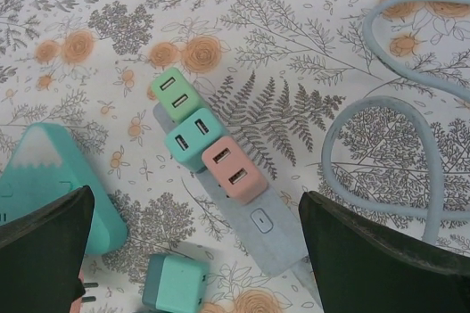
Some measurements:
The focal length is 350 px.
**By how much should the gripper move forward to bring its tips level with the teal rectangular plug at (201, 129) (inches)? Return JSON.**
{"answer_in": 3.5}

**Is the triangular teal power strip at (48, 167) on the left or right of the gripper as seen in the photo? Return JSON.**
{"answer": "left"}

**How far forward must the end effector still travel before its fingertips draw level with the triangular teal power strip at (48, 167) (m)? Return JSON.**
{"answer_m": 0.109}

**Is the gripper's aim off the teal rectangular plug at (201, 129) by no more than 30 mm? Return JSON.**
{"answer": false}

